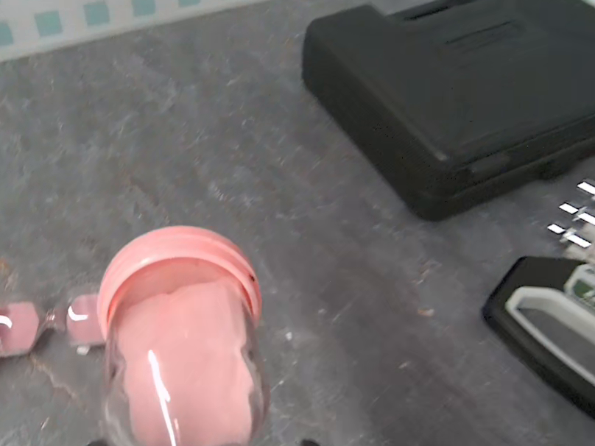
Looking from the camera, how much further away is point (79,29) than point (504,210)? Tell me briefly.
Around 17.2 cm, I think.
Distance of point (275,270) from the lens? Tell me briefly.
About 35.2 cm.
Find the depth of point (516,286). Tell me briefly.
34.8 cm from the camera.
